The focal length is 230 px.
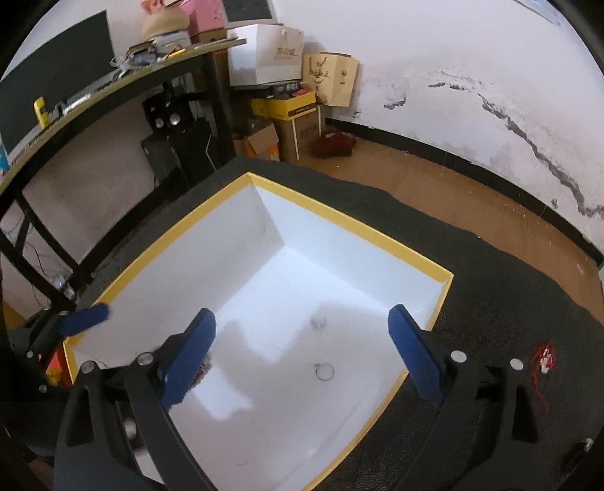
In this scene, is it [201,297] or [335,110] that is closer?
[201,297]

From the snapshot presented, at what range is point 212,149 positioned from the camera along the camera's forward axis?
923mm

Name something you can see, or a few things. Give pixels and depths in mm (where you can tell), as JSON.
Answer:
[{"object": "black-framed desk", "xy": [113, 87]}, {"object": "dark cloth", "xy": [490, 286], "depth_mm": 249}, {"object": "bracelet", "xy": [201, 371]}]

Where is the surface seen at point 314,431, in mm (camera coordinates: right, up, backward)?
(10, -182, -173)

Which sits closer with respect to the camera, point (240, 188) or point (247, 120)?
point (240, 188)

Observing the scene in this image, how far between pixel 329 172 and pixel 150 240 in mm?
1025

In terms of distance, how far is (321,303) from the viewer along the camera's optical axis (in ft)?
0.86

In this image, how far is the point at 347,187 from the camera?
1.333 ft

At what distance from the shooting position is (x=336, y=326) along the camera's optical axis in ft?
0.80

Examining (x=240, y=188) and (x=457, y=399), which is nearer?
(x=457, y=399)

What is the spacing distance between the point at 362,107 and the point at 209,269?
146.4cm

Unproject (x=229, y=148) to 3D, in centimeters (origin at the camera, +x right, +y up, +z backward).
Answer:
(-30.0, 39.8, -84.0)

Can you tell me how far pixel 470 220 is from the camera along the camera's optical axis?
93.1cm

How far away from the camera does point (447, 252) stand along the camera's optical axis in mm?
294

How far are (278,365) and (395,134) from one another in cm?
149.4

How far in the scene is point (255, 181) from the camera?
258mm

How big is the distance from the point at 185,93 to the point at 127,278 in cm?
90.9

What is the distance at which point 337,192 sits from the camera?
39.8cm
